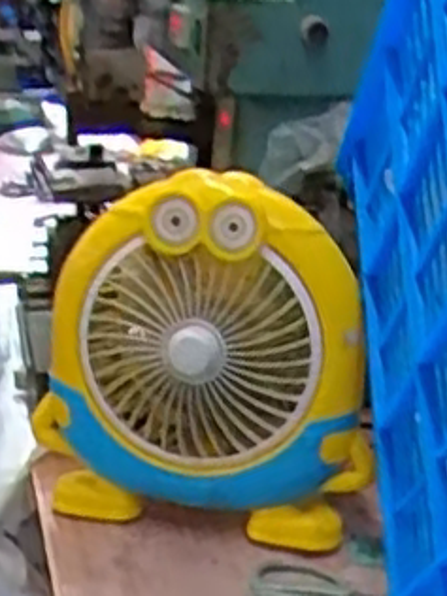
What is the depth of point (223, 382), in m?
0.810
